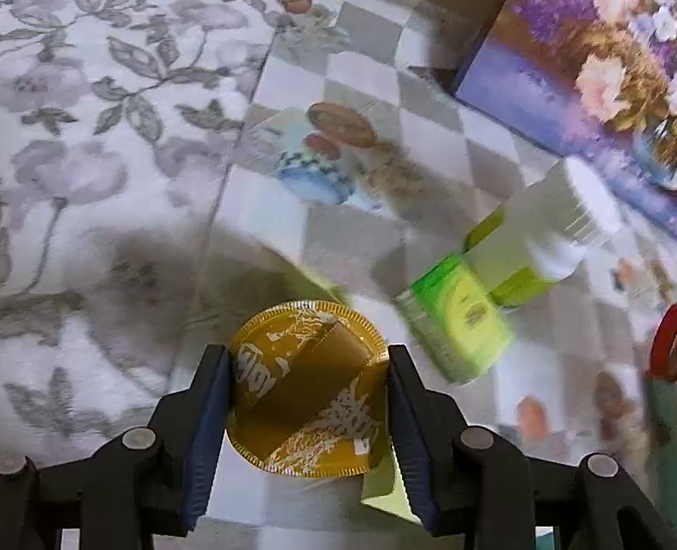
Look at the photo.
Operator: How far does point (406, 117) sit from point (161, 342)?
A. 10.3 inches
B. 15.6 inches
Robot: A
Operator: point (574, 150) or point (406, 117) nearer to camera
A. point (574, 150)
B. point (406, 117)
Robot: B
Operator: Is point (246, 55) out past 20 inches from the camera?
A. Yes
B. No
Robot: B
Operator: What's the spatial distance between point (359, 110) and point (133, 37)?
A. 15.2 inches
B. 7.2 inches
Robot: B
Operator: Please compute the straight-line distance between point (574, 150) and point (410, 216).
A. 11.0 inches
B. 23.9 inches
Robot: A
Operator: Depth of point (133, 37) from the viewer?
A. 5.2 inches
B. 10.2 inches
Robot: B
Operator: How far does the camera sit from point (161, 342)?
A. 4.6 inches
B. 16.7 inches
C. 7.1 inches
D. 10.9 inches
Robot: C
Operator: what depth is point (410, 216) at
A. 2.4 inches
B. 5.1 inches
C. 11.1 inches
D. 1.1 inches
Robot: C
